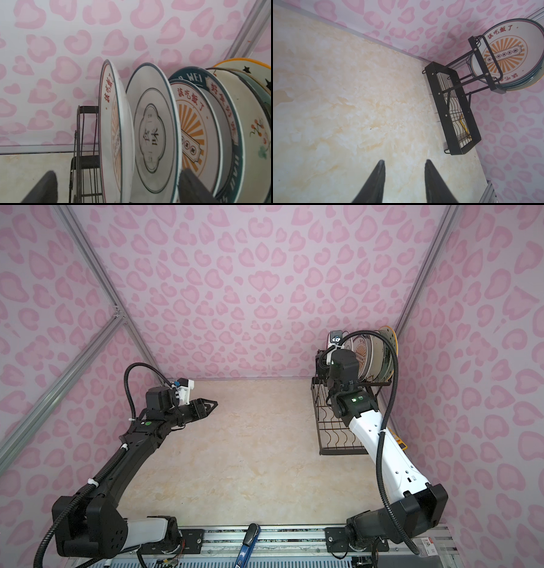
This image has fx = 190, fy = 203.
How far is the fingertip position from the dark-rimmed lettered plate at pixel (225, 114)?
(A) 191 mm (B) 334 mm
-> A
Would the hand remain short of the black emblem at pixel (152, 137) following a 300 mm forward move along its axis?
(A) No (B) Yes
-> A
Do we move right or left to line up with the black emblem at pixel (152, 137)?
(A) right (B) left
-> A
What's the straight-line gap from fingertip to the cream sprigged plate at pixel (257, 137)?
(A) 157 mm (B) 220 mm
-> B
